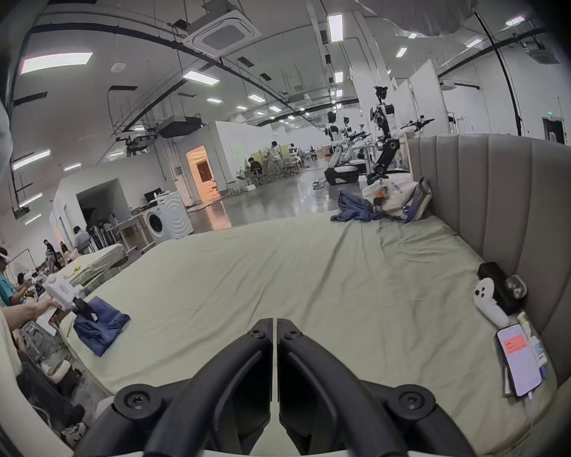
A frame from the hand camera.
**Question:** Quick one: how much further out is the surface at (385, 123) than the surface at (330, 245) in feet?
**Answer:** about 4.2ft

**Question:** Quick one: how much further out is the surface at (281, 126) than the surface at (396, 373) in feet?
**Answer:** about 22.9ft

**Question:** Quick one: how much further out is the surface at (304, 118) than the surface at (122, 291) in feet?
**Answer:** about 20.4ft

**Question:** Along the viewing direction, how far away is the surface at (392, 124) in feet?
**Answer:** about 6.4ft

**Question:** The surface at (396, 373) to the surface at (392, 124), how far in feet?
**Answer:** about 8.3ft

